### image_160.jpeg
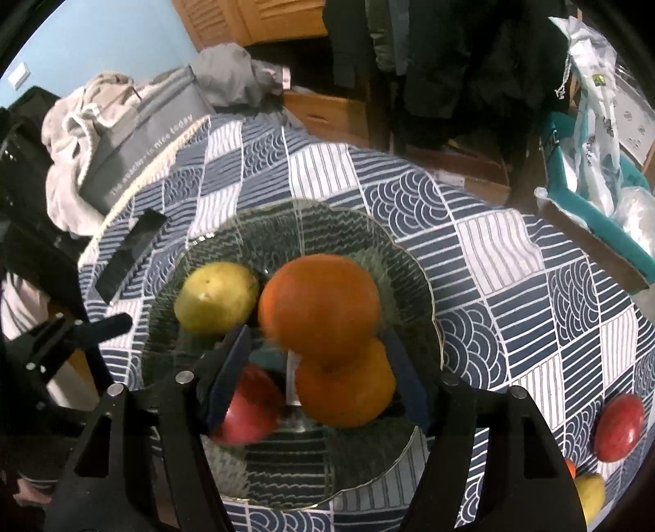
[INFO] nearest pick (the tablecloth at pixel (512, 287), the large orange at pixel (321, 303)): the large orange
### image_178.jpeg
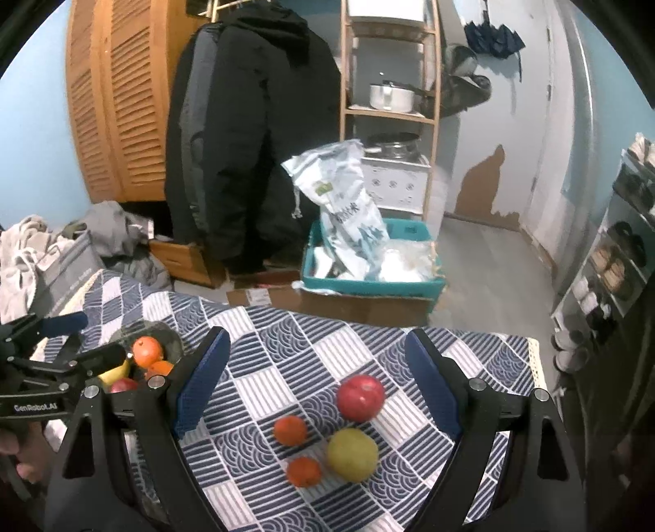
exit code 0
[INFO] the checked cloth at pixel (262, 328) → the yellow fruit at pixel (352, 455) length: 26.9 centimeters
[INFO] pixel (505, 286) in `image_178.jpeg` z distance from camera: 103.2 centimeters
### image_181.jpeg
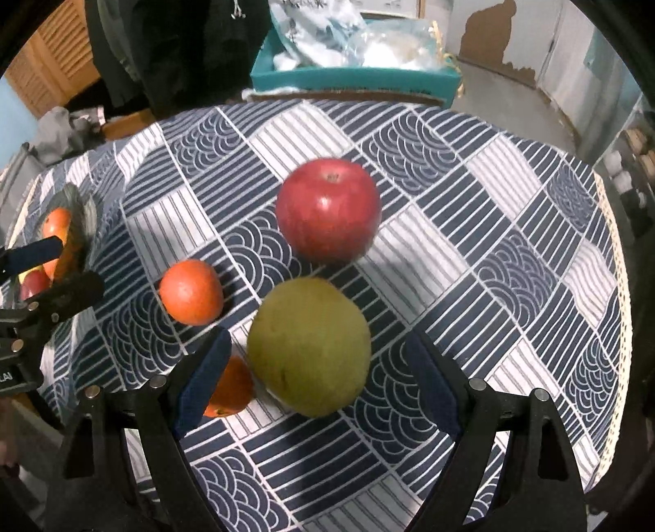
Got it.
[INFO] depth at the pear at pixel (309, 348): 11.0 centimeters
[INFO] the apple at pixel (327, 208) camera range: 13.7 centimeters
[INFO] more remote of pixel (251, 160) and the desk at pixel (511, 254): pixel (251, 160)
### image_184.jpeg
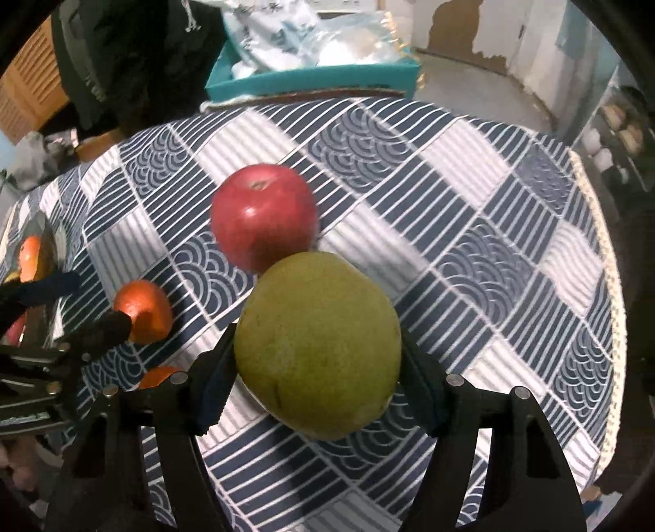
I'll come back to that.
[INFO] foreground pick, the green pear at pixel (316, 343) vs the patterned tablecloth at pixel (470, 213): the green pear
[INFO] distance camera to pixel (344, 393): 7.2 centimeters
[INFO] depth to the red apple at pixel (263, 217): 12.9 centimeters
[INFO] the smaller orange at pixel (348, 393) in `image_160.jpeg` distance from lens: 13.0 centimeters
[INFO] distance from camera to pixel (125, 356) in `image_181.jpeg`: 16.0 centimeters
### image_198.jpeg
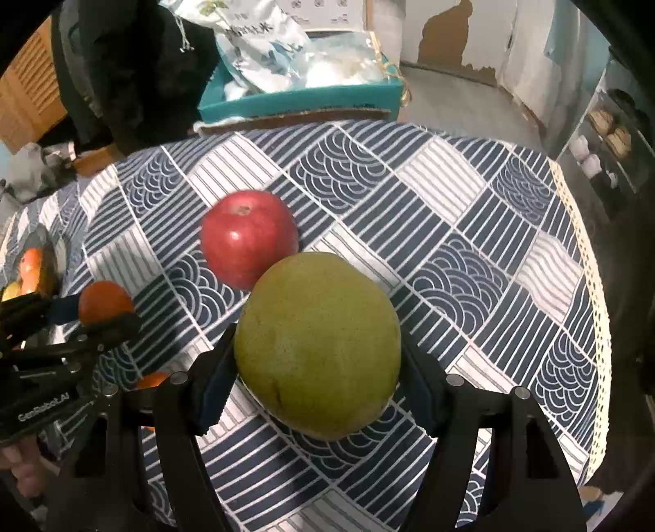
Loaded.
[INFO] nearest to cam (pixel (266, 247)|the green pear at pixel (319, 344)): the green pear at pixel (319, 344)
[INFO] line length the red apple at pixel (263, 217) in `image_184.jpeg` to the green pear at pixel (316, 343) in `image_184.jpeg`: 7.8 centimeters
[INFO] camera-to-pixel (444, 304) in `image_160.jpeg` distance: 18.1 centimeters
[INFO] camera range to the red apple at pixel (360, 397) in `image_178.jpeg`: 29.9 centimeters
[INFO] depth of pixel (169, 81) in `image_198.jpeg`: 39.7 centimeters
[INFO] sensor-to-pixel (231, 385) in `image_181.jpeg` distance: 12.7 centimeters
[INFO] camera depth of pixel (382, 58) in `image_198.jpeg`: 28.4 centimeters
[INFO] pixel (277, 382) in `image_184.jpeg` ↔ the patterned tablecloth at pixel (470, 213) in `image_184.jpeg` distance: 19.3 centimeters
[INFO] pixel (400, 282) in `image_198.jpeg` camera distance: 18.9 centimeters
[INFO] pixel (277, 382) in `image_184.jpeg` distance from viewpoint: 7.6 centimeters
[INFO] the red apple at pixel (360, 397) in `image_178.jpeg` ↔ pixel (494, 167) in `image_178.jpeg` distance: 163.8 centimeters
